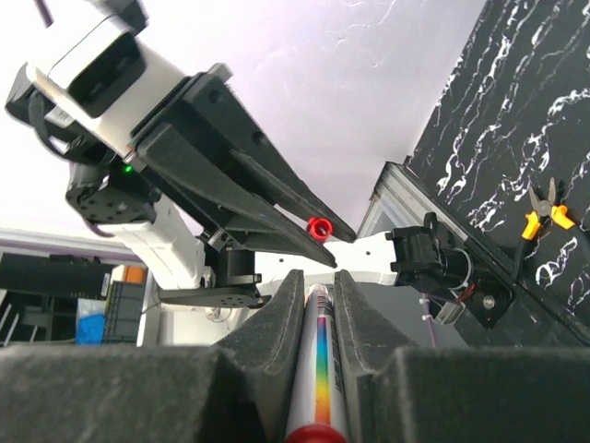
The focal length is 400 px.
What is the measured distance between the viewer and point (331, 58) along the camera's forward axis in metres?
0.71

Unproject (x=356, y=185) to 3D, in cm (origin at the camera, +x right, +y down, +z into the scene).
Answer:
(13.6, -7.7, 87.0)

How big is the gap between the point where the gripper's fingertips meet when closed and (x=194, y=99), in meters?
0.13

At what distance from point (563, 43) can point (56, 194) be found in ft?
2.73

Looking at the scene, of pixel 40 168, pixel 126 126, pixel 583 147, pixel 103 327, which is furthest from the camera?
pixel 103 327

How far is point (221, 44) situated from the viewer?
0.66 m

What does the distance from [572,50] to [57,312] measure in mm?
3694

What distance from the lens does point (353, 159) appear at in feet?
2.73

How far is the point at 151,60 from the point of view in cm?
22.3

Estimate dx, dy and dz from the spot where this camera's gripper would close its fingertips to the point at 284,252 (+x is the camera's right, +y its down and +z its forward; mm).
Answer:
(-16, -1, 104)

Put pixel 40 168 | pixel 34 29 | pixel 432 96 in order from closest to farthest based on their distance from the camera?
pixel 34 29, pixel 40 168, pixel 432 96

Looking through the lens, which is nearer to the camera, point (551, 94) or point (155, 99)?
point (155, 99)

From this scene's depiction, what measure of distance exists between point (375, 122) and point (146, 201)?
0.57 m

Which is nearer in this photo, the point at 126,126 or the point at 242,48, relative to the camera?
the point at 126,126

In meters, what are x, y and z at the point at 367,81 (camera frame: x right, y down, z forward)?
(0.138, -0.263, 0.747)

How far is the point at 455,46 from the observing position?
0.71 metres

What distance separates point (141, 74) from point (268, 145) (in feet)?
0.25

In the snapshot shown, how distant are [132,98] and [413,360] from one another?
226mm

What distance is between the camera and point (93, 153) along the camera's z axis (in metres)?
0.31

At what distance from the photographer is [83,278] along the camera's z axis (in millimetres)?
877

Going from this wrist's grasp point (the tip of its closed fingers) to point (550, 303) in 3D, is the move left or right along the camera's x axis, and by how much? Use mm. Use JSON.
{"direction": "right", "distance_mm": 311}

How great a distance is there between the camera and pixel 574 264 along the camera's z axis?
0.45 metres

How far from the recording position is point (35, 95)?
25.6 centimetres

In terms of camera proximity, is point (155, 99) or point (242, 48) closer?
point (155, 99)

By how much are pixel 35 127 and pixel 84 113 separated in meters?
0.09

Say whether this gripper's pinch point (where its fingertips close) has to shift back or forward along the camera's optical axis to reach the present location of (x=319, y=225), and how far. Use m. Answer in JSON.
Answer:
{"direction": "forward", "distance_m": 0.081}

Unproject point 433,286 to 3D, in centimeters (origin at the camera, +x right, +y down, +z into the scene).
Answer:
(20.3, 9.5, 56.8)
